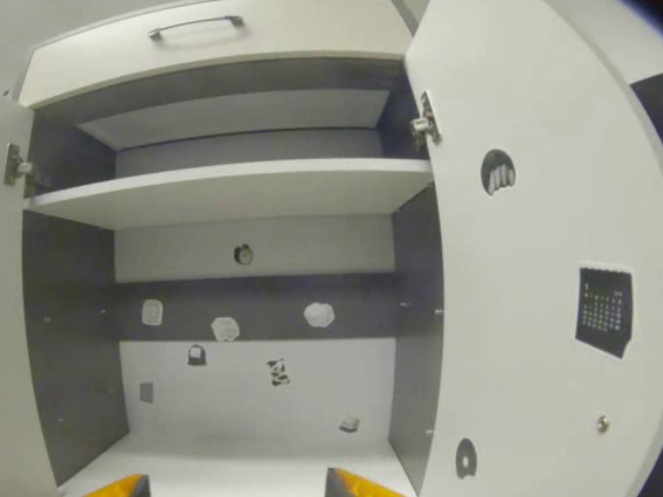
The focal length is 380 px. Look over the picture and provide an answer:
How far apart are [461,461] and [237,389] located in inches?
18.64

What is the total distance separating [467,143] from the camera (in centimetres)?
28.9

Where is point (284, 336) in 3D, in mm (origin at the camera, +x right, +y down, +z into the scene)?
(-80, 174, 643)

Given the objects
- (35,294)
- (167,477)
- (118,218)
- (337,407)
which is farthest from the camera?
(337,407)

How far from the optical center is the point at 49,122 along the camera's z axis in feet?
1.343

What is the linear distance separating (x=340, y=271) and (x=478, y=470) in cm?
46.1

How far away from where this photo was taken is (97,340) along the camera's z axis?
53.5 centimetres

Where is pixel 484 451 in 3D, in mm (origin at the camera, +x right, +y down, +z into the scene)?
(128, 161, 232)

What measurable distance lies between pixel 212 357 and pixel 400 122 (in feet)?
1.804

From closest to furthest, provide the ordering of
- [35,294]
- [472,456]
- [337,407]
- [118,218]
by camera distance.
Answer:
[472,456] < [35,294] < [118,218] < [337,407]

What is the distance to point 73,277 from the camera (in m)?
0.476

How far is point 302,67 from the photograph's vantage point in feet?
1.390

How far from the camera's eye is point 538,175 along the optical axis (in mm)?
197

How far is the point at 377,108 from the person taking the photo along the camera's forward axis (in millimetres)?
578

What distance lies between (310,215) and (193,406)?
0.460 meters

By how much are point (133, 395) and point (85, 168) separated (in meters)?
0.505

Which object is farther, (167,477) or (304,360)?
(304,360)

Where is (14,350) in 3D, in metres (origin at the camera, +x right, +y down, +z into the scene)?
(-0.350, 0.114, 0.297)

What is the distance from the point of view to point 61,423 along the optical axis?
37.2cm

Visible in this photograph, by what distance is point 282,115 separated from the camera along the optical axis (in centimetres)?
59.6

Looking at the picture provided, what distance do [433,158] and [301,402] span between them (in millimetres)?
515

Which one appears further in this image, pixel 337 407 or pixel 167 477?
pixel 337 407
